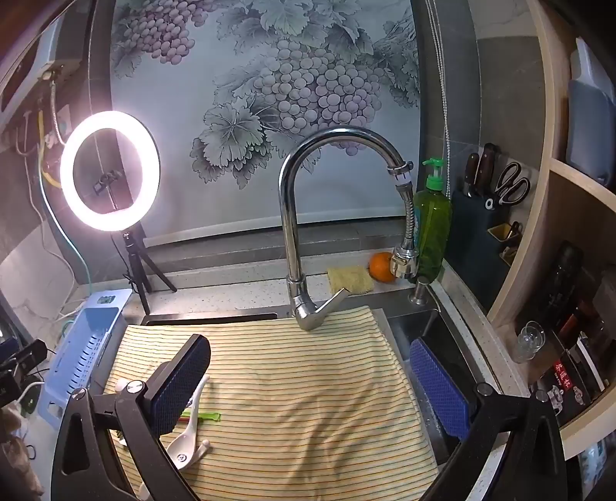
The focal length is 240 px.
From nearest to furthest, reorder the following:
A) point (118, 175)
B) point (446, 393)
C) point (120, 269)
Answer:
point (446, 393)
point (118, 175)
point (120, 269)

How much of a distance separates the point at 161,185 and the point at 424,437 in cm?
70.8

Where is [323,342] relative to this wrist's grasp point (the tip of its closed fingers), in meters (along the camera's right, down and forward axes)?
(0.021, 0.085, 0.245)

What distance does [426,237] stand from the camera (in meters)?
0.44

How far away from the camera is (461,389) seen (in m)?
0.06

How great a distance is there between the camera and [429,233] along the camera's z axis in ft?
1.44

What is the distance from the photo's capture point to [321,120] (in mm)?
439

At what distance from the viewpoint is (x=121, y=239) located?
479 millimetres

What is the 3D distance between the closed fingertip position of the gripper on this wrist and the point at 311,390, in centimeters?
22.3

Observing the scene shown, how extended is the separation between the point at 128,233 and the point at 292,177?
1.323 feet

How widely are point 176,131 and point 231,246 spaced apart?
313mm

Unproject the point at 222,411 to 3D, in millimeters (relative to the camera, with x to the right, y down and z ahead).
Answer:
(-125, 206, 281)

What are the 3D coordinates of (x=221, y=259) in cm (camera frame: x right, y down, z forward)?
(-21.2, -1.9, 54.7)

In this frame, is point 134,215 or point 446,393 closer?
point 446,393

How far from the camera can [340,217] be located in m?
0.58

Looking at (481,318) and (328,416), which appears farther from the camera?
(481,318)

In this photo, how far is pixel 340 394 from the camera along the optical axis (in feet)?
0.97

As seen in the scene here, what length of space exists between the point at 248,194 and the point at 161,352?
0.39 m

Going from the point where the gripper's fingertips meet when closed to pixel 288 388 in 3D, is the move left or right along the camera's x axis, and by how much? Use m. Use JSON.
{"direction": "left", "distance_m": 0.032}

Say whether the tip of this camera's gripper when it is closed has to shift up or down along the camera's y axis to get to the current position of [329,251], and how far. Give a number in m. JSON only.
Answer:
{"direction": "up", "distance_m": 0.075}

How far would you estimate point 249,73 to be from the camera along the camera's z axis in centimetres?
35.9

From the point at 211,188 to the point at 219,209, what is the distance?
0.06m

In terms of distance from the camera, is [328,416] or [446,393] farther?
[328,416]

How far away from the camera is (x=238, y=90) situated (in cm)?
38.0

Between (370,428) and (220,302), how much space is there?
0.42 m

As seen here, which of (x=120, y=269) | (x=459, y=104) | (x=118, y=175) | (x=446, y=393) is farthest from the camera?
(x=120, y=269)

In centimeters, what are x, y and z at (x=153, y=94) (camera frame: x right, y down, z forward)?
(-35.4, -39.1, 34.1)
